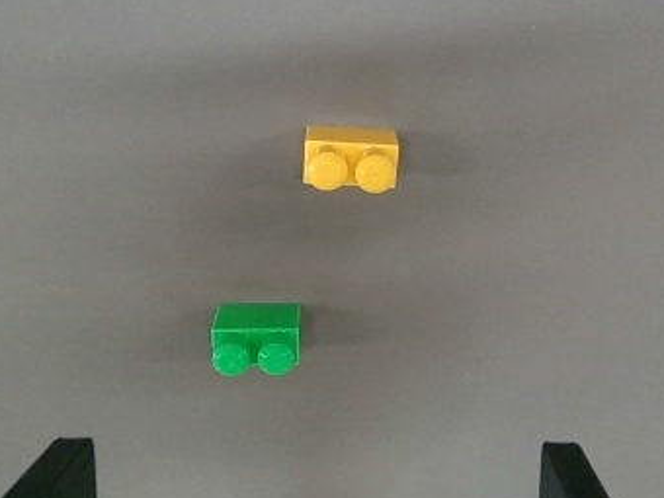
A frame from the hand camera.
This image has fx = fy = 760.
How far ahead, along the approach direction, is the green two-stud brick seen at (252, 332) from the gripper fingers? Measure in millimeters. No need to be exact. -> Approx. 376 mm.
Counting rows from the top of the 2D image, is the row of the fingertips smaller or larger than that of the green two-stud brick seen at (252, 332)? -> The row number is larger for the fingertips.
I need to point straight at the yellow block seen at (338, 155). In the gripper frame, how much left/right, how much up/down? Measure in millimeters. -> To line the gripper up with the yellow block seen at (338, 155) in its own frame, it should move 10 mm to the left and 46 mm up.
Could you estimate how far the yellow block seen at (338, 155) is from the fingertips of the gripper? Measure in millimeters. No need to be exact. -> approx 337 mm
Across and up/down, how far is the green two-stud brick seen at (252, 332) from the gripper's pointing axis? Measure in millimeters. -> The gripper should go 74 mm to the left and 85 mm down.
